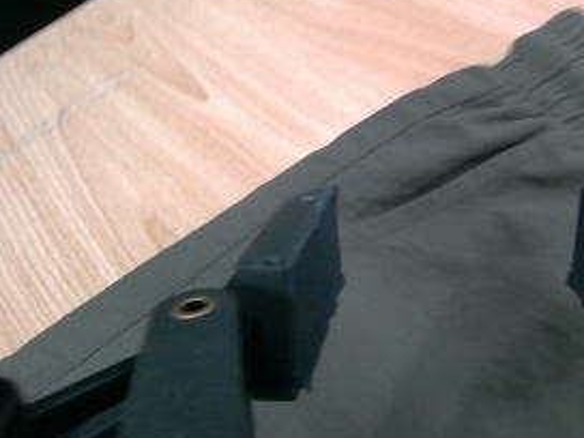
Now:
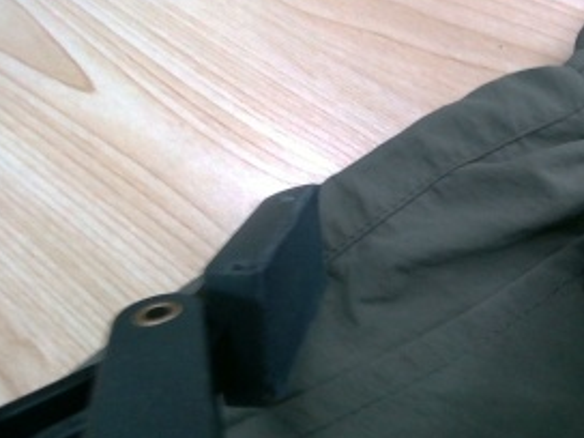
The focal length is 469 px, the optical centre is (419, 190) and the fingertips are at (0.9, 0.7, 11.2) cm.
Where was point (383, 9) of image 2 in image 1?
[384, 44]
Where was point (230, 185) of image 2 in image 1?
[283, 151]
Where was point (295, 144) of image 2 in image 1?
[322, 128]
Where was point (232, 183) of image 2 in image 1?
[284, 150]
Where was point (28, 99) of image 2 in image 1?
[171, 105]
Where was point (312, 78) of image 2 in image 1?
[335, 89]
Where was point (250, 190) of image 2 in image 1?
[294, 154]
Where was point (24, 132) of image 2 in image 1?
[169, 123]
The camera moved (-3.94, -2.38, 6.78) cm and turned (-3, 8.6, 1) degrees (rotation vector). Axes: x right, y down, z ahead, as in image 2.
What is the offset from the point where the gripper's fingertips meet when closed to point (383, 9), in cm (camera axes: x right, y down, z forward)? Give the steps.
Match in image 1: (384, 44)
Lens distortion: small
With the camera's turn undone = (384, 44) rotated by (3, -8.6, -1) degrees = (308, 14)
Parallax in x = 308 − 383 = -75 px
Pixels from centre = 308 − 419 = -111 px
Depth = (focal length × move right − pixels from centre × move ahead) ÷ parallax = (469 × (-3.94) − (-111) × 6.78) ÷ (-75) = (-1847.86 − (-752.58)) ÷ (-75) = -1095.28 ÷ (-75) = 14.6 cm
Right of the camera = (x − centre x) × depth ÷ focal length = (383 − 419) × 14.6 ÷ 469 = -1.1 cm
Down from the camera = (y − centre y) × depth ÷ focal length = (9 − 190) × 14.6 ÷ 469 = -5.6 cm
From the fingertips = (right, down, depth) − fingertips = (-1.1, -5.6, 14.6) − (0.9, 0.7, 11.2) = (-2.0, -6.3, 3.4) cm
Would closing now pinch that exact spot? no
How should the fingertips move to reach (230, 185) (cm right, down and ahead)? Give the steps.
Match in image 1: (283, 151)
Lens distortion: small
With the camera's turn undone = (283, 151) rotated by (3, -8.6, -1) degrees = (201, 126)
Parallax in y = 126 − 185 = -59 px
Pixels from centre = 126 − 190 = -64 px
Depth = (focal length × move down − pixels from centre × move ahead) ÷ parallax = (469 × (-2.38) − (-64) × 6.78) ÷ (-59) = (-1116.22 − (-433.92)) ÷ (-59) = -682.3 ÷ (-59) = 11.6 cm
Right of the camera = (x − centre x) × depth ÷ focal length = (230 − 419) × 11.6 ÷ 469 = -4.7 cm
Down from the camera = (y − centre y) × depth ÷ focal length = (185 − 190) × 11.6 ÷ 469 = -0.1 cm
From the fingertips = (right, down, depth) − fingertips = (-4.7, -0.1, 11.6) − (0.9, 0.7, 11.2) = (-5.6, -0.8, 0.4) cm
Would closing now pinch that exact spot? no
